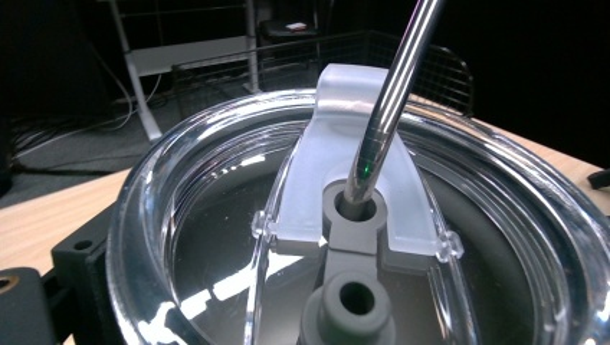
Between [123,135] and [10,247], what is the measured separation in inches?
62.81

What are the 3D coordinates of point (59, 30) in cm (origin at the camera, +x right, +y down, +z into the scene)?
(-111.6, -64.6, 140.8)

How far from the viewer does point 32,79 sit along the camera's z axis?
5.135 feet

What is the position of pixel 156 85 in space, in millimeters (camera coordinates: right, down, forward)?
(-960, -563, 2002)

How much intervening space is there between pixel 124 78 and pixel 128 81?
0.089ft

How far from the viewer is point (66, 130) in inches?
70.11

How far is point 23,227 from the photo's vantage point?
36.3 centimetres

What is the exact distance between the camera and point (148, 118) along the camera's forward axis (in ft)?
5.943

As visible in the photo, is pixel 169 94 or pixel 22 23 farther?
pixel 169 94

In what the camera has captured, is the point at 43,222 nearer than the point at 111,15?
Yes

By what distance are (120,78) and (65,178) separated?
27.90 inches

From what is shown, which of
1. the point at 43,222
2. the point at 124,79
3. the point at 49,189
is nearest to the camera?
the point at 43,222

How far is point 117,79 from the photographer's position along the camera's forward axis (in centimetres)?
181.5

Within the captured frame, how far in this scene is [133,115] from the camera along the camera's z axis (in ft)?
6.312

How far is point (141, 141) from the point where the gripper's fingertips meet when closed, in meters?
1.827

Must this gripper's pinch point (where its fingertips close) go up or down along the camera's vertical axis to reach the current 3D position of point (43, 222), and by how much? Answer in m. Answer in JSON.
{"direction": "down", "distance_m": 0.052}

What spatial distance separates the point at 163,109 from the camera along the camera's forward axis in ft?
6.546

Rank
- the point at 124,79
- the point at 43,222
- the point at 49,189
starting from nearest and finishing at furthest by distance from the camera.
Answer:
the point at 43,222 → the point at 49,189 → the point at 124,79

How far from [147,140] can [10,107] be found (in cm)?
74.4

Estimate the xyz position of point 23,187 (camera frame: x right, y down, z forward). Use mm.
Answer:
(-1251, 65, 1378)

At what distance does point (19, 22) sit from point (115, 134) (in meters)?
0.619

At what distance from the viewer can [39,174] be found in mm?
1450

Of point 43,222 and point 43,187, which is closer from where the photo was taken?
point 43,222

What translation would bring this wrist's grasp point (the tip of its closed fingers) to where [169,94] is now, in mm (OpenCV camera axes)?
(-948, -551, 2031)

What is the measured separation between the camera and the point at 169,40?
6.027 ft

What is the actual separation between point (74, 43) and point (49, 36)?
0.113m
